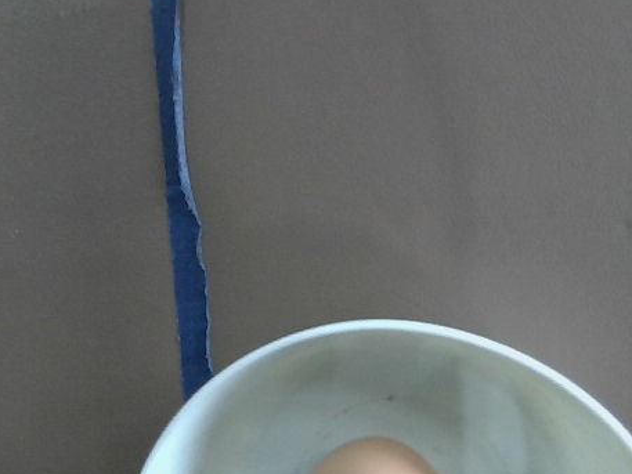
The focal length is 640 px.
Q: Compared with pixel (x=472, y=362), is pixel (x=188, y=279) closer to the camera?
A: no
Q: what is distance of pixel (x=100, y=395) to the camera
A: approx. 19.9 centimeters
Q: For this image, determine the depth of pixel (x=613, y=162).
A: approx. 16.8 centimeters
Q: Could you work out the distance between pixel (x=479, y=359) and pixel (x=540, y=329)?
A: approx. 2.4 centimeters
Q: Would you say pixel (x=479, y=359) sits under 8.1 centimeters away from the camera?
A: no
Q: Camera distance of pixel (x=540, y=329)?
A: approx. 17.5 centimeters
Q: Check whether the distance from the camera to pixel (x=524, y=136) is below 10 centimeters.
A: no
